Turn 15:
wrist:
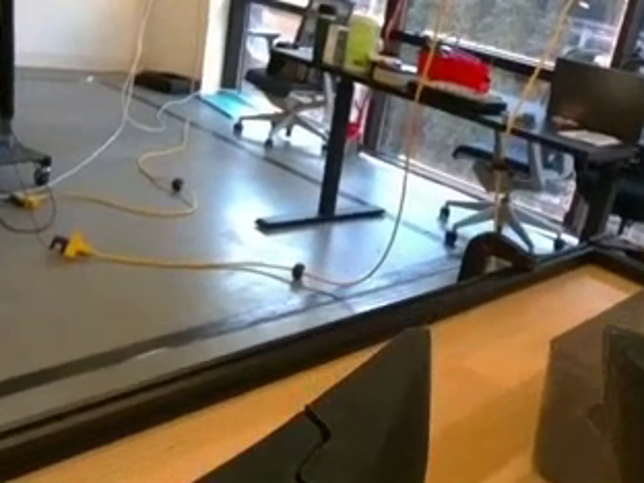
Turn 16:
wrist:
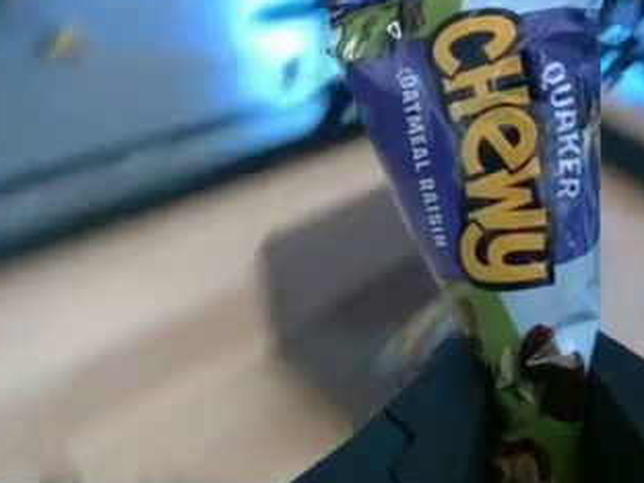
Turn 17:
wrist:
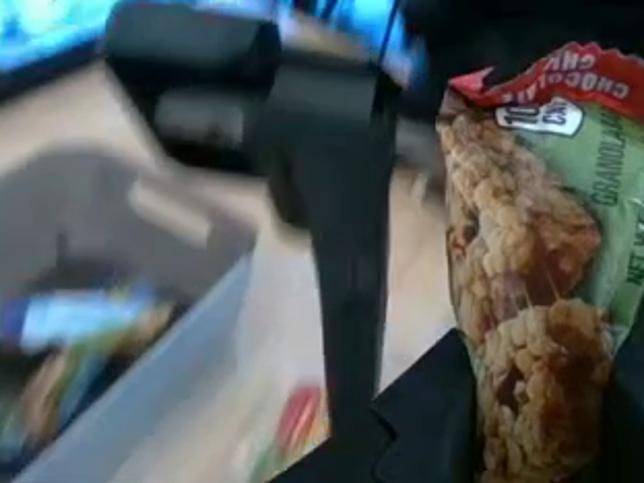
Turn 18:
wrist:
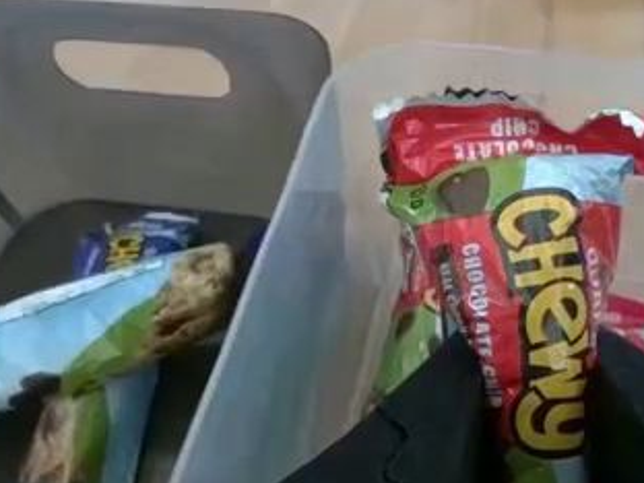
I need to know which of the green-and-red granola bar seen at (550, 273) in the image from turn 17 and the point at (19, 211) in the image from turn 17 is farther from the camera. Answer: the point at (19, 211) in the image from turn 17
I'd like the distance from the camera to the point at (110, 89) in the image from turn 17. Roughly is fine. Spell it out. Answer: two feet
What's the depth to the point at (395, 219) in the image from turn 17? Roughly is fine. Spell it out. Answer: two feet
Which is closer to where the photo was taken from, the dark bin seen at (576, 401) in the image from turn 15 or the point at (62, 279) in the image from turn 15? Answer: the dark bin seen at (576, 401) in the image from turn 15
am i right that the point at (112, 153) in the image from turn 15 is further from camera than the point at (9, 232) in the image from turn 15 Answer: yes
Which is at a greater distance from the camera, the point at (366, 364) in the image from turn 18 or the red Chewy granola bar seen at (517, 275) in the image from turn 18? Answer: the point at (366, 364) in the image from turn 18
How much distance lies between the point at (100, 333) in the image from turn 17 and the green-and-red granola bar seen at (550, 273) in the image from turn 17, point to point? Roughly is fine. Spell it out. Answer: one foot
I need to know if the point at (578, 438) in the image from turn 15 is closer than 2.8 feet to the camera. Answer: yes
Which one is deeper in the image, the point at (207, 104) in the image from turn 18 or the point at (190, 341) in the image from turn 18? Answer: the point at (207, 104) in the image from turn 18
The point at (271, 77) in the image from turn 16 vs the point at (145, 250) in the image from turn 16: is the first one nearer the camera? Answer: no
